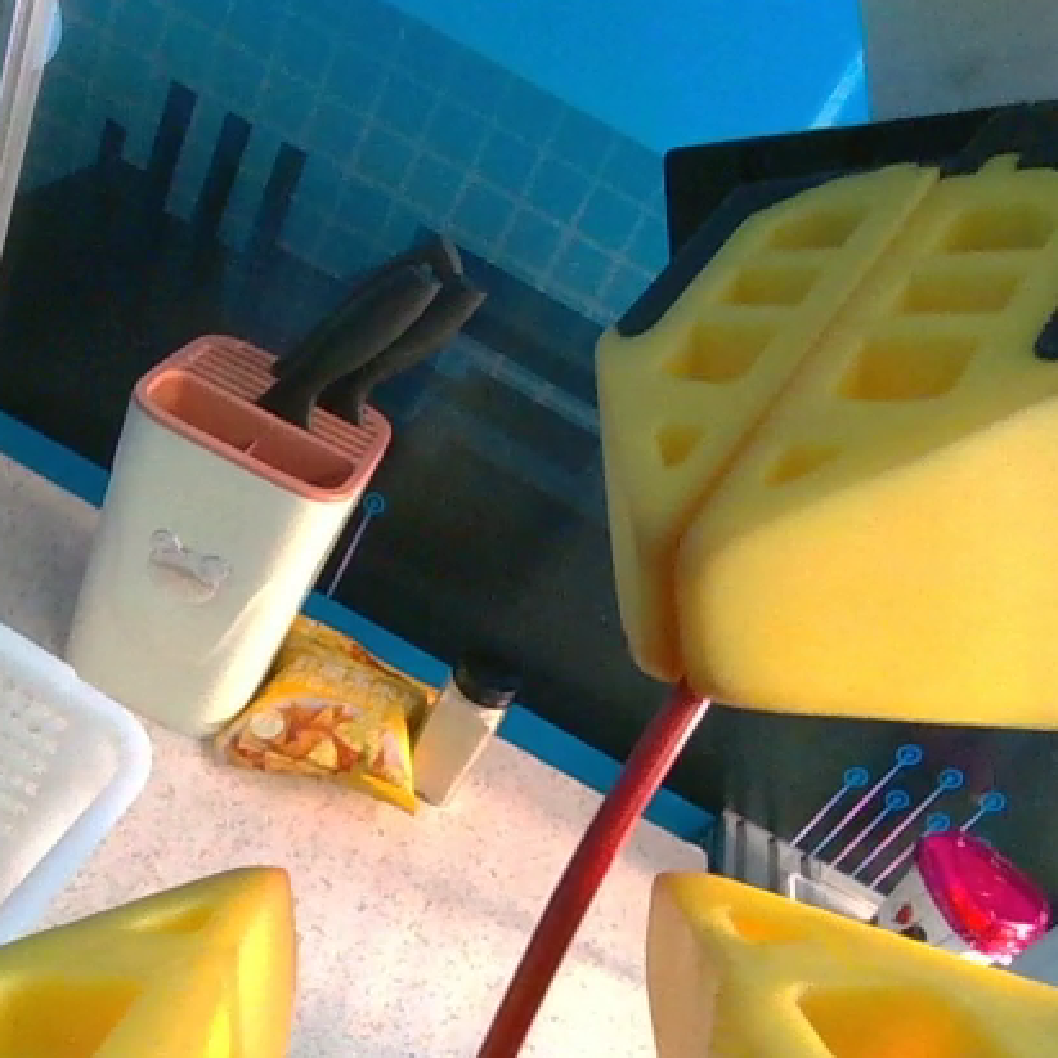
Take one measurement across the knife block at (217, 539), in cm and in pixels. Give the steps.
Real size ≈ 12.6 cm
Endpoints: (111, 483), (311, 590)
Apparent size = √((311 - 111)² + (590 - 483)²) = 227 px
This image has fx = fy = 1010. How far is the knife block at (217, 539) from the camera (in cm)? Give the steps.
Depth = focal length × real size / apparent size = 1010 × 12.6 / 227 = 56.1 cm
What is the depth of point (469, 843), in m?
0.661
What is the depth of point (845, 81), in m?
0.572
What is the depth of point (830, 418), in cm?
8.6
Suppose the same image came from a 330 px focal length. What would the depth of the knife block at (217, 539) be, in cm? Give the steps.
Depth = focal length × real size / apparent size = 330 × 12.6 / 227 = 18.3 cm
